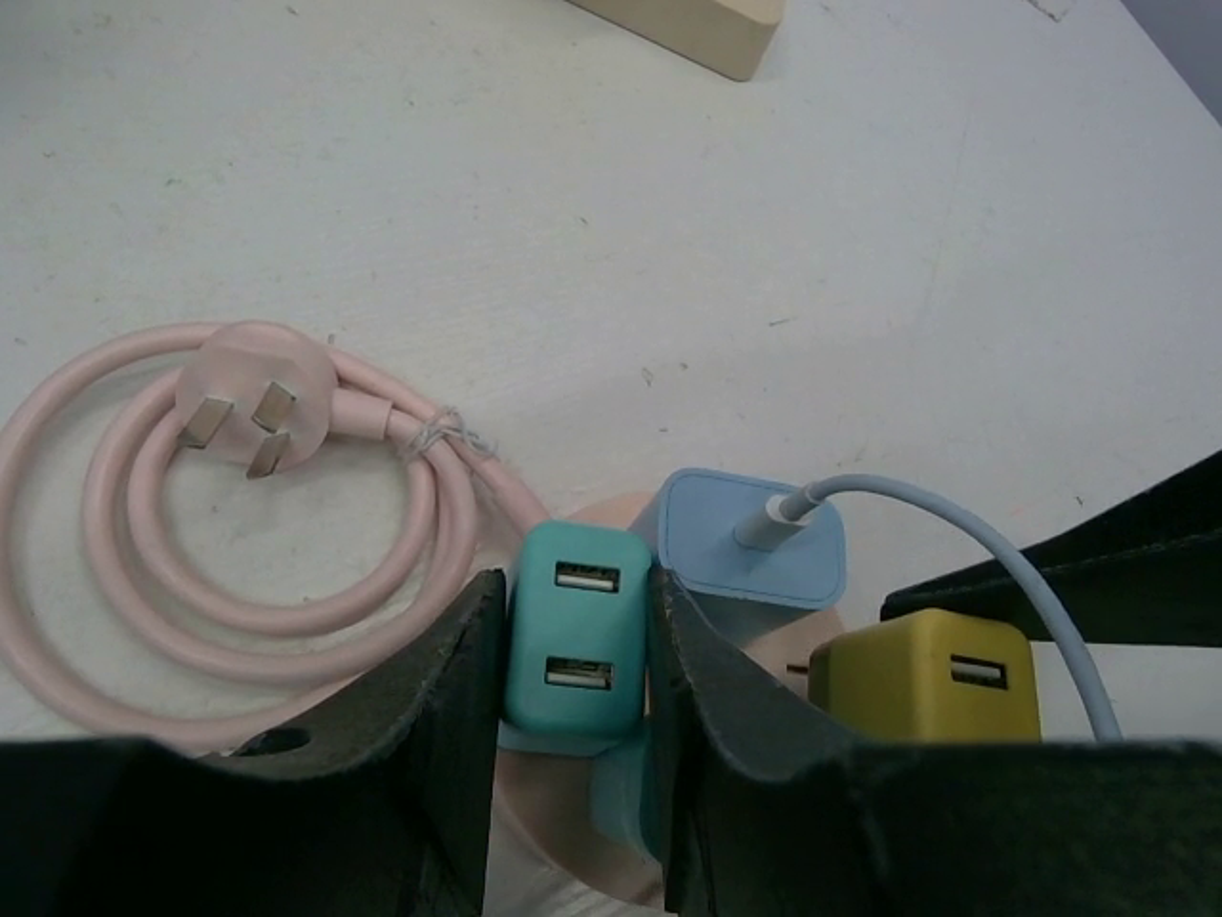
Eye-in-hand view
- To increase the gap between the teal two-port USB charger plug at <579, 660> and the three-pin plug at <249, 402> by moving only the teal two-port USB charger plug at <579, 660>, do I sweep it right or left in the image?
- Right.
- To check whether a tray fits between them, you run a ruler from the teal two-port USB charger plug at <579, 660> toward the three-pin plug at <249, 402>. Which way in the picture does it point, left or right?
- Left.
